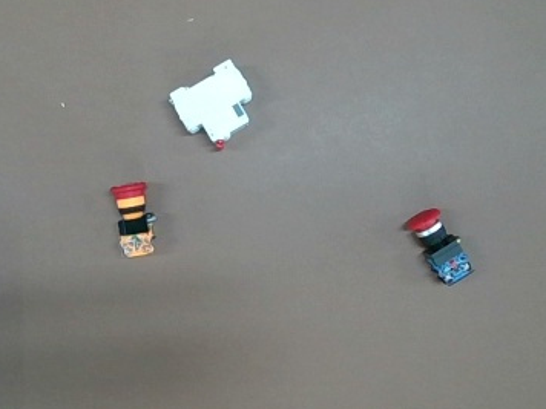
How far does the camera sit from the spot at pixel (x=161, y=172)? 64 centimeters
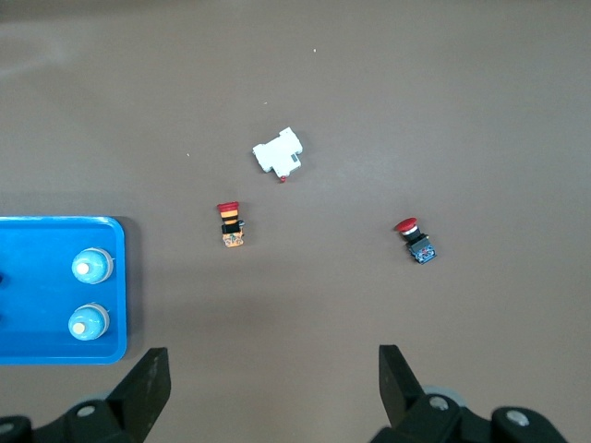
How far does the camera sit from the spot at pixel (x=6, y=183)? 65 centimeters
